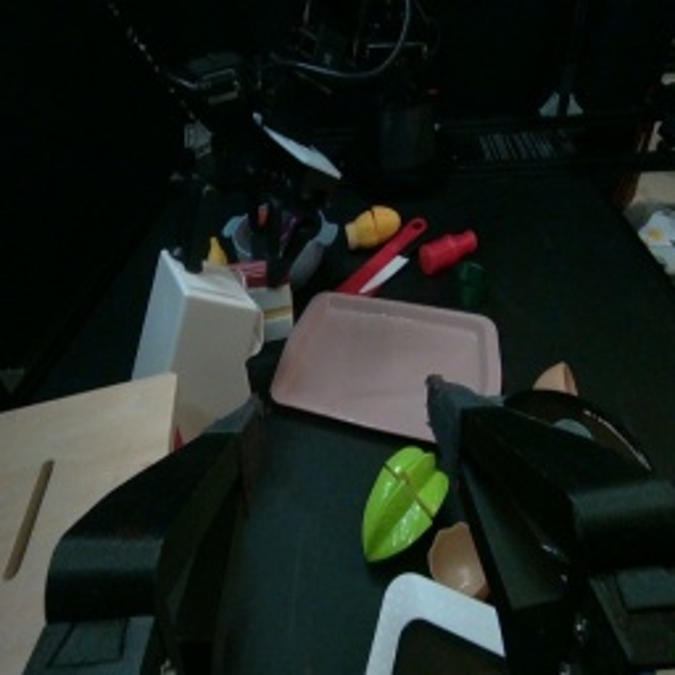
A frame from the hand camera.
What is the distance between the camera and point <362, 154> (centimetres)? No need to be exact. 72
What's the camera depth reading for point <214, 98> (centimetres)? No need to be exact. 34
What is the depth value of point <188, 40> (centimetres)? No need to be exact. 78
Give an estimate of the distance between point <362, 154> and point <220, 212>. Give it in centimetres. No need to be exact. 26
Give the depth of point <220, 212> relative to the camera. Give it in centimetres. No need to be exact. 69
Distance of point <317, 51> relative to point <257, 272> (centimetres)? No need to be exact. 18
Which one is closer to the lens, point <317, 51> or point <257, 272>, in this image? point <317, 51>
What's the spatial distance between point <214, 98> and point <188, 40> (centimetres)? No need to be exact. 55
